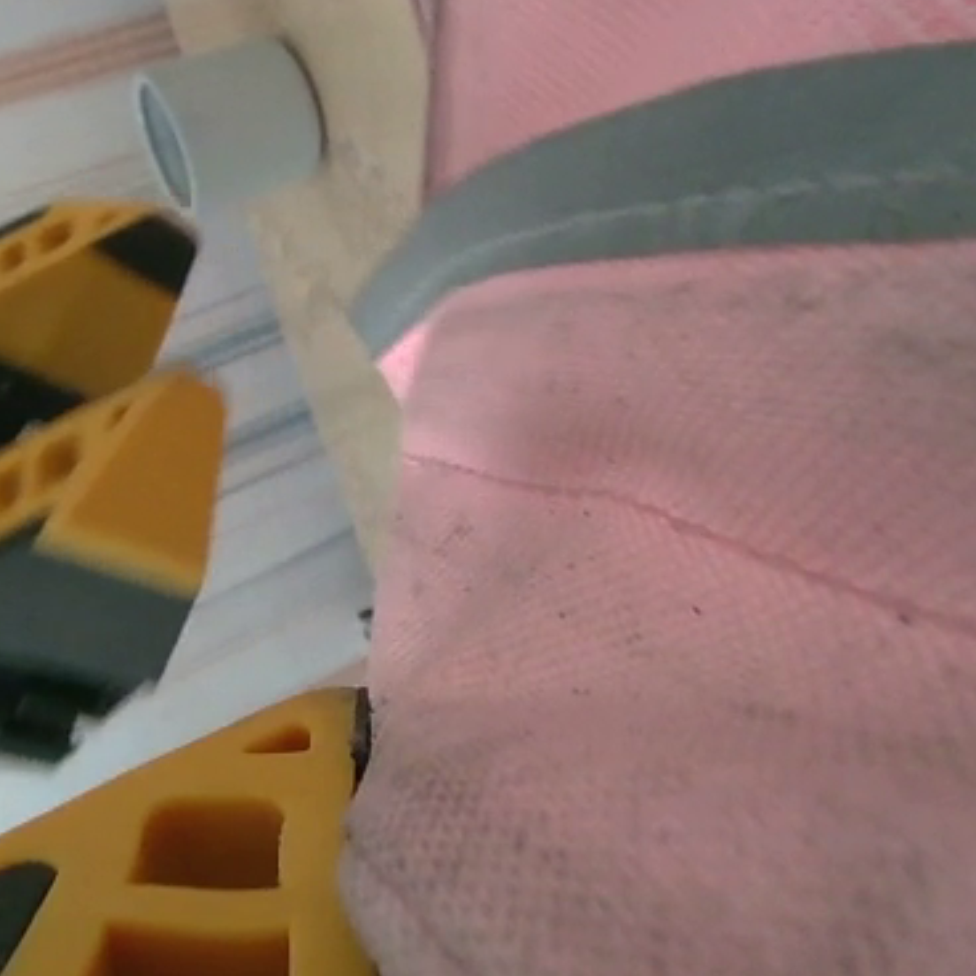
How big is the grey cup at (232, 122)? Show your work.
Real span ≈ 7.1 cm
Edge pixels: (205, 54), (260, 192)
Apparent span = sqrt((260 - 205)^2 + (192 - 54)^2) = 149 px
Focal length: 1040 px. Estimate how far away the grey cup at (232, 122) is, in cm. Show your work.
Depth = focal length * real span / apparent span = 1040 * 7.1 / 149 = 49.6 cm
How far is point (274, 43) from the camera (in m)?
0.514
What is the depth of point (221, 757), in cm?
7.6
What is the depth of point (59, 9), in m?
0.699
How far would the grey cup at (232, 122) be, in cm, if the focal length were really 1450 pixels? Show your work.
Depth = focal length * real span / apparent span = 1450 * 7.1 / 149 = 69.1 cm
